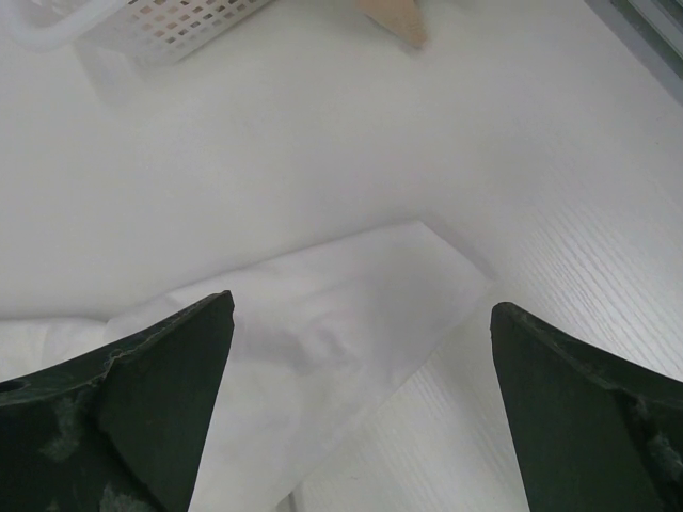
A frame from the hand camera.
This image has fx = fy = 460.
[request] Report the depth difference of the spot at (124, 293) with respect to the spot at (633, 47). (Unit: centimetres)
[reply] 9.7 centimeters
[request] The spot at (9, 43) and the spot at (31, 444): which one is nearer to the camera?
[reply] the spot at (31, 444)
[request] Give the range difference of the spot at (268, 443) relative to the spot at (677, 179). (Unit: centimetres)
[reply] 6.2 centimeters
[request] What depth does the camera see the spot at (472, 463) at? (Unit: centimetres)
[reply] 27.2 centimeters
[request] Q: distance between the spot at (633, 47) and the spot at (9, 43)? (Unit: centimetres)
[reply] 51.2 centimeters
